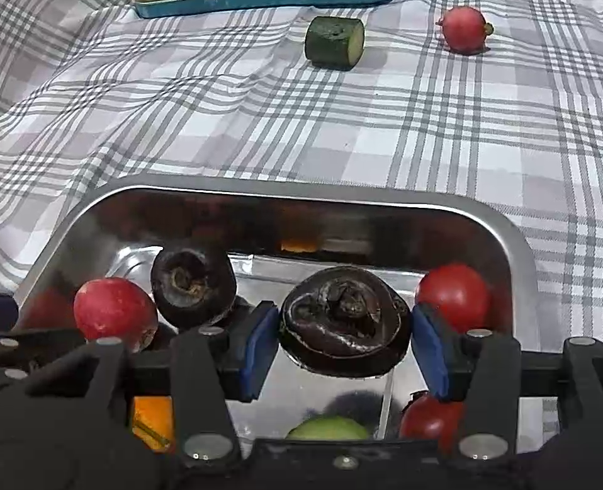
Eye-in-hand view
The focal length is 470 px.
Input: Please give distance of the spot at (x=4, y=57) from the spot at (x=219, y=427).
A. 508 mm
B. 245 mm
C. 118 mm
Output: A
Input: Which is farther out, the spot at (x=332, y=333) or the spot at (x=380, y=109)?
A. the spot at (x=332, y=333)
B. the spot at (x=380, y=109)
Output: B
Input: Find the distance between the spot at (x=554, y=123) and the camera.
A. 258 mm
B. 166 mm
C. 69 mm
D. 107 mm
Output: A
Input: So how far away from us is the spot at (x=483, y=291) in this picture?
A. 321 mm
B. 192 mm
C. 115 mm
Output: B
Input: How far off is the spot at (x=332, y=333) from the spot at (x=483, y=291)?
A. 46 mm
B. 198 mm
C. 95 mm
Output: C
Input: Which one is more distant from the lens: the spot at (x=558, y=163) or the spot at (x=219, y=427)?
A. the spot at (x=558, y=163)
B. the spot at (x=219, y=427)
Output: A
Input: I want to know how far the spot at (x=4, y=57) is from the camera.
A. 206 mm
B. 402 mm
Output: B
